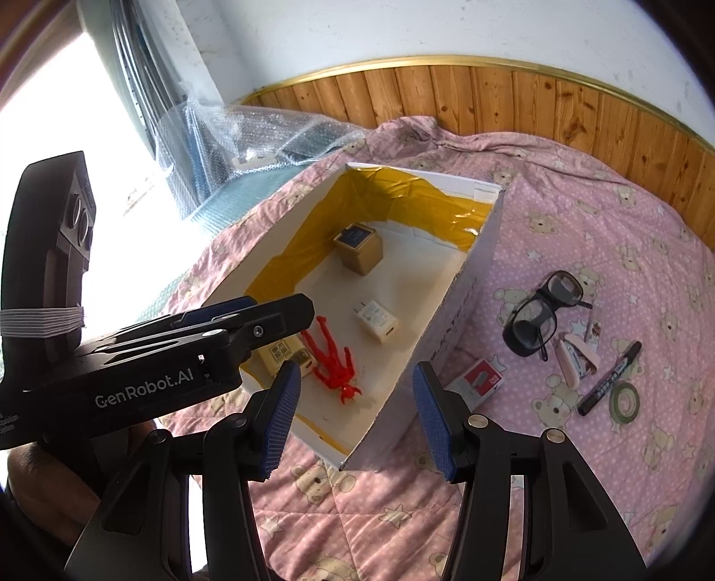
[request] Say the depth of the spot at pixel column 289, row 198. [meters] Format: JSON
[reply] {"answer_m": 0.520}
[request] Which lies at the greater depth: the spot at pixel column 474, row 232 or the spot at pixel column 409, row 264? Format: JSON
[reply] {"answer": "spot at pixel column 409, row 264"}
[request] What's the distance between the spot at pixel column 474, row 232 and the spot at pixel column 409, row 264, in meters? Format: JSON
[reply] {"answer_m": 0.102}
